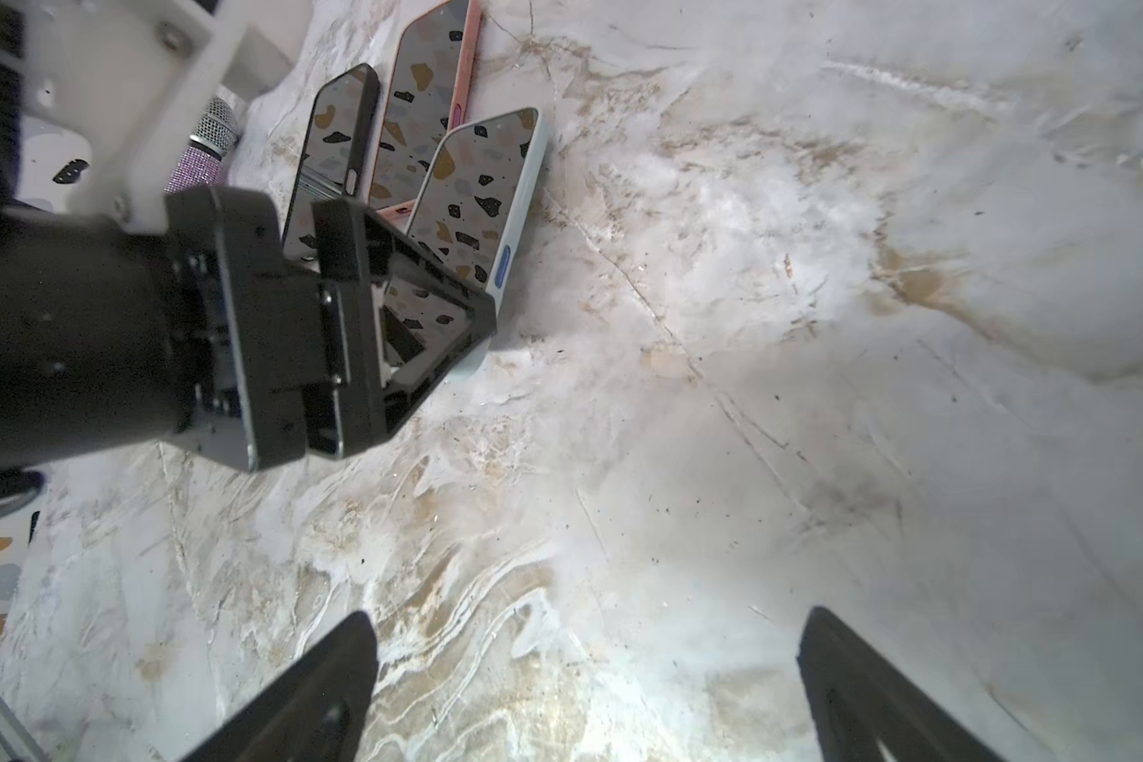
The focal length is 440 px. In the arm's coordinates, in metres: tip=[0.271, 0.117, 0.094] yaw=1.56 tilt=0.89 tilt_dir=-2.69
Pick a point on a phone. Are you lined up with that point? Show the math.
Phone: at (342, 114)
Spot straight below the gripper: (687, 589)
Error right in the image: about -0.246 m
Error up in the image: about 0.312 m
Image right, in the arm's axes = (cos(yaw), sin(yaw)) = (cos(1.56), sin(1.56)) = (0.011, 1.000)
Image up, in the arm's axes = (-sin(yaw), cos(yaw)) = (-1.000, 0.011)
Move = error right * image right + error up * image up = -0.246 * (0.011, 1.000) + 0.312 * (-1.000, 0.011) = (-0.315, -0.243) m
New position = tip + move = (0.271, 0.117) + (-0.315, -0.243) = (-0.044, -0.126) m
Length of the move = sqrt((-0.315)^2 + (-0.243)^2) = 0.398 m
Lined up (within 0.02 m)? 0.398 >= 0.02, so no
